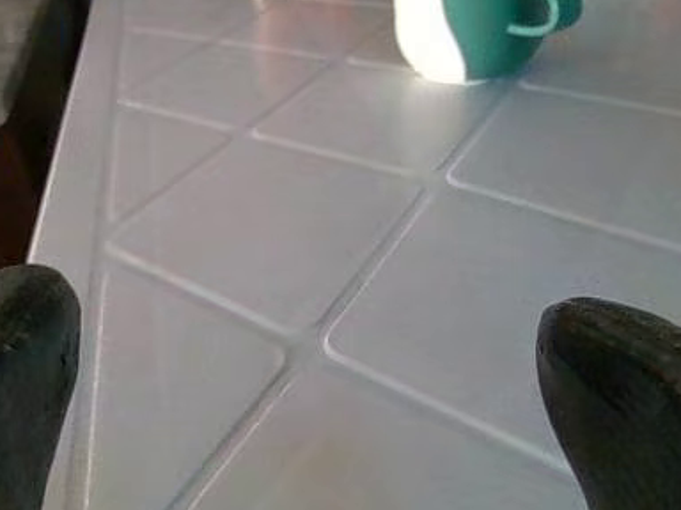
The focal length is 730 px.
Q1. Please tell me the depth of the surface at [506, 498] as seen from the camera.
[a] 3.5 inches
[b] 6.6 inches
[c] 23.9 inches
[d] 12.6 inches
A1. b

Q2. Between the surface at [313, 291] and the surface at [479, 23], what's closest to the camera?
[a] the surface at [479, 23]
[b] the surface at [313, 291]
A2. b

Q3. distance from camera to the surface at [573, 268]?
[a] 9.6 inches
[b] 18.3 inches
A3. a

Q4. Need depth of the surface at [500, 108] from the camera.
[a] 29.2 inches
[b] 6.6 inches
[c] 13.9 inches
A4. c

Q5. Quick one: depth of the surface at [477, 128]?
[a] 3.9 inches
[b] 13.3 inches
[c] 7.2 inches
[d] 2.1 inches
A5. b

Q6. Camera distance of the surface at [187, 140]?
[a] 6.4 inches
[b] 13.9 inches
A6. b

